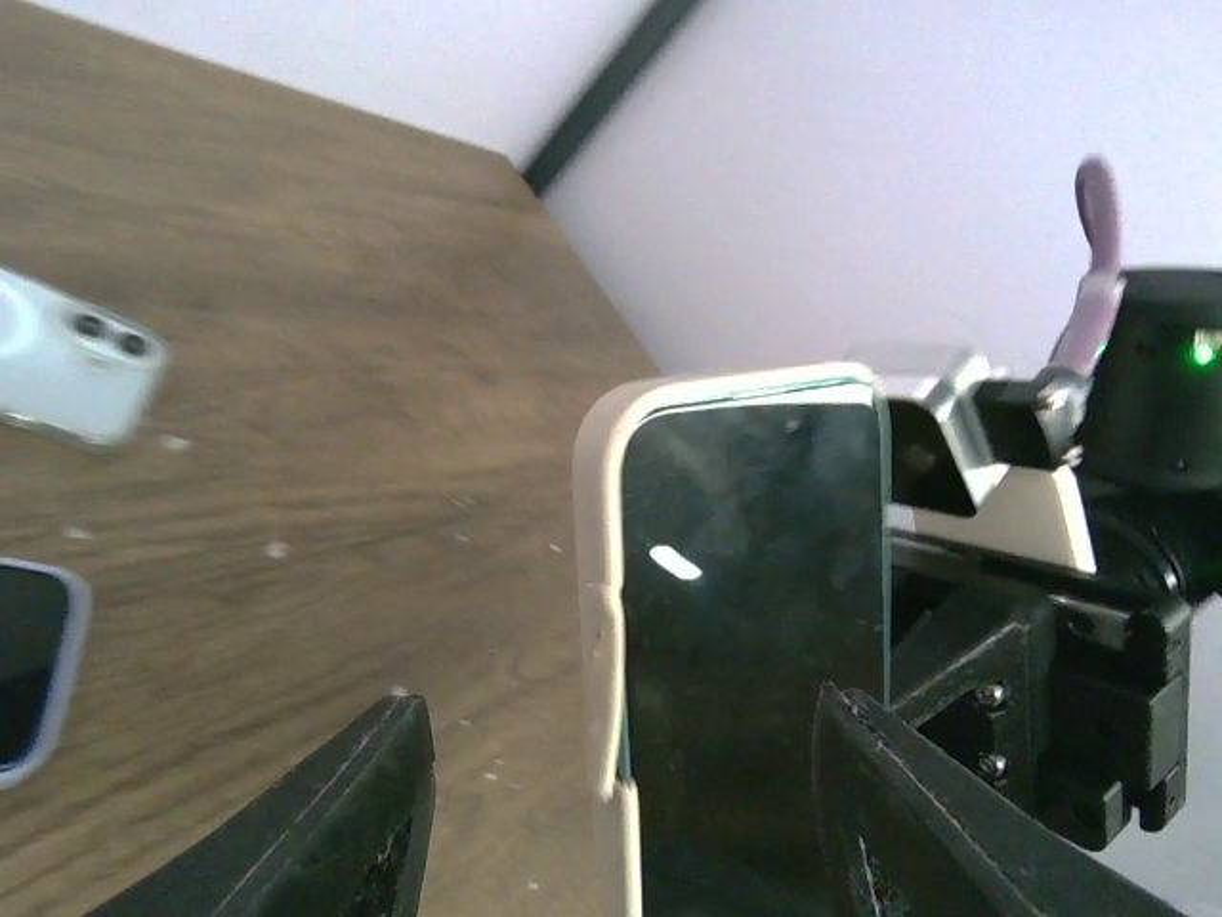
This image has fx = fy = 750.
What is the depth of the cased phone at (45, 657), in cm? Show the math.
True span ≈ 6.7 cm
Edge pixels: (45, 566), (45, 761)
Span in the image = 761 − 566 = 195 px
Distance = focal length × true span / span in the image = 750 × 6.7 / 195 = 25.8 cm
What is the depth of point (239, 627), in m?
0.31
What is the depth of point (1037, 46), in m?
0.59
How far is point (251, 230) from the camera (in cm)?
46.0
